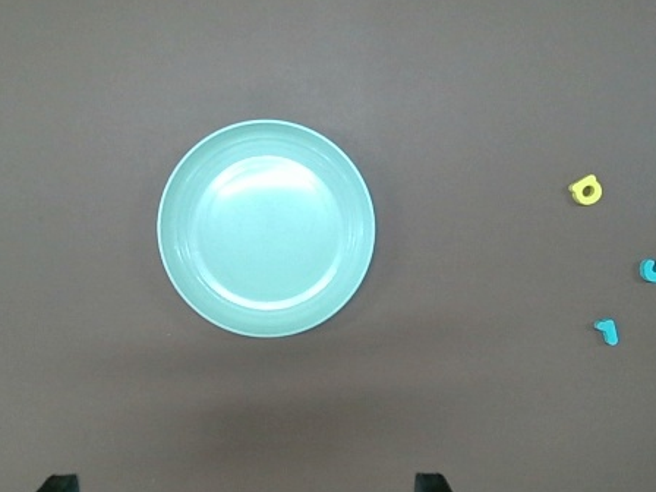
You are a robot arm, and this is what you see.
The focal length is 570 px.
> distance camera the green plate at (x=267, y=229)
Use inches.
Around 20.9in
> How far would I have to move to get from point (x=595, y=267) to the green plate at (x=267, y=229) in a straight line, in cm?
Around 31.6cm
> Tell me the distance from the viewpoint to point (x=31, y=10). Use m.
Around 0.511m
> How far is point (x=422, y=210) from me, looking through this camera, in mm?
Around 546mm
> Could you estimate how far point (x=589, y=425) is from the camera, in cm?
Around 56.9cm
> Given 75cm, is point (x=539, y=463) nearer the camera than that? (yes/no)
Yes
